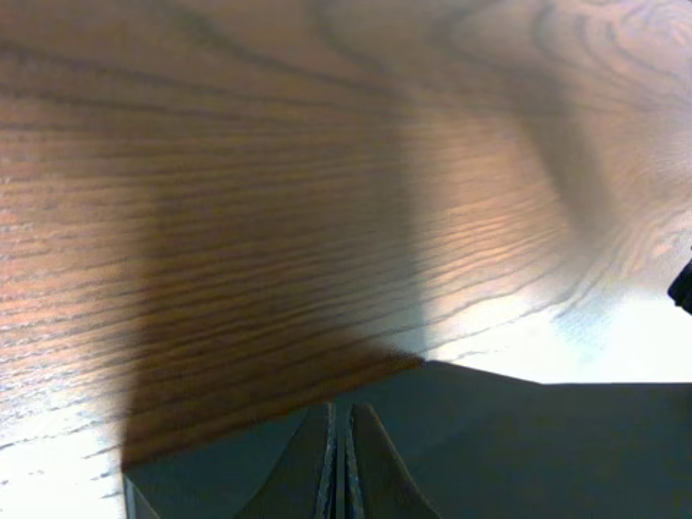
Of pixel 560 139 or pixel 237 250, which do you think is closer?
pixel 237 250

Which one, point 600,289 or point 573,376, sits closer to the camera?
point 573,376

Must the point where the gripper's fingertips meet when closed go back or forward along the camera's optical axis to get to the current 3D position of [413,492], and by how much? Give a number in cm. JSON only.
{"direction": "back", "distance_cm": 3.6}

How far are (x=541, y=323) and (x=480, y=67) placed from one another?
23.3cm

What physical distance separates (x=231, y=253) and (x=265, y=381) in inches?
2.73

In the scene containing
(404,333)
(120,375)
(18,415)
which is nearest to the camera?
(18,415)

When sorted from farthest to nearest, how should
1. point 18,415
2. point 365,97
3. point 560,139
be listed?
point 560,139 > point 365,97 > point 18,415

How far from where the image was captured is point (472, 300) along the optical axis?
0.360 metres

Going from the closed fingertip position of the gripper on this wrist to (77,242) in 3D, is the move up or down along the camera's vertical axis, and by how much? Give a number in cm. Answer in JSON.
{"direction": "up", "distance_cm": 4.0}

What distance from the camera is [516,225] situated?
15.70 inches

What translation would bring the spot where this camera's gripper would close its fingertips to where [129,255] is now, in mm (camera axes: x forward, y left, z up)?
(100, 89, 35)

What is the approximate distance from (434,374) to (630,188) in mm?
428

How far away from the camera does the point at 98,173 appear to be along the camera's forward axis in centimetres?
18.6

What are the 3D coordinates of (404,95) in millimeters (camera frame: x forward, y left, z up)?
(302, -37, 105)

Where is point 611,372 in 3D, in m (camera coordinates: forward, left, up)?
(0.553, -0.313, -0.133)

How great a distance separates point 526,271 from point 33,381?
14.46 inches

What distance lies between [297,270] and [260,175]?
0.177ft

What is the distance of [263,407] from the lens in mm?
241

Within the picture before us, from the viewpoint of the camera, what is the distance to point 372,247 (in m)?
0.289

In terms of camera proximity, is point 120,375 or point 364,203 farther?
point 364,203

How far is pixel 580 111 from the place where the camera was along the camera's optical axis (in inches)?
18.53

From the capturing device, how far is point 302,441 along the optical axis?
0.240 feet

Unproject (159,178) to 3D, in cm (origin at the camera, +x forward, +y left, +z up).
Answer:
(20.2, 8.1, 3.5)

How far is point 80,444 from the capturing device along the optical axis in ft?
0.607

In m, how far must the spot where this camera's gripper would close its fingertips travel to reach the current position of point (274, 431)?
0.149

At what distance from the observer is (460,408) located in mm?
238

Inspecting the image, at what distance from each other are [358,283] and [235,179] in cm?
9.8
